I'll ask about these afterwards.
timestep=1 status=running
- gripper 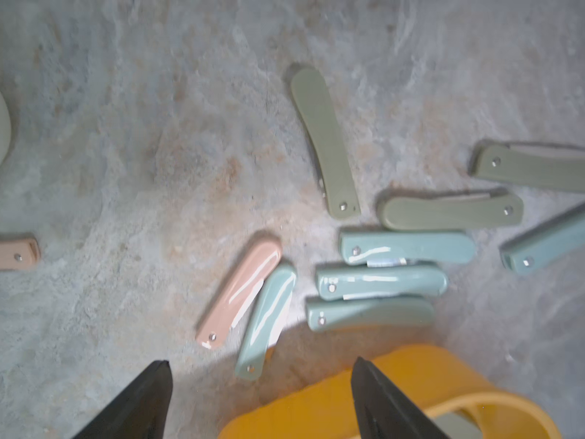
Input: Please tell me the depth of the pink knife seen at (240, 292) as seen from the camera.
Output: approximately 18.0 centimeters
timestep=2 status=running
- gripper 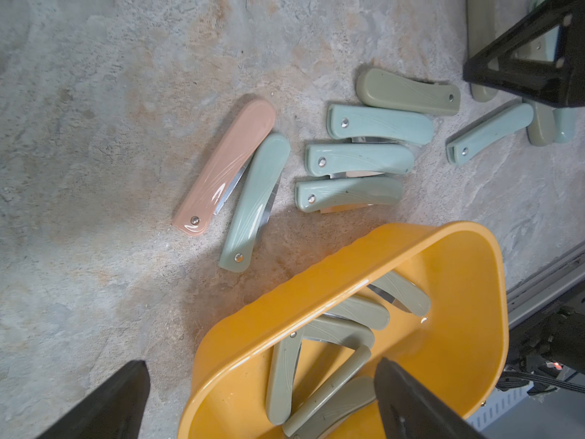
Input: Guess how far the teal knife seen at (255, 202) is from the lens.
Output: approximately 17.1 centimeters
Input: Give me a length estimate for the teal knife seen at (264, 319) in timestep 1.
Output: approximately 9.8 centimeters
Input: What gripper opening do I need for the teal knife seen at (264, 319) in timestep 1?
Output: approximately 2.6 centimeters
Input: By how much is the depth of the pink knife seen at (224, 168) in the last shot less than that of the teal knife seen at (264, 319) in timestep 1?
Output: 2.8 centimeters
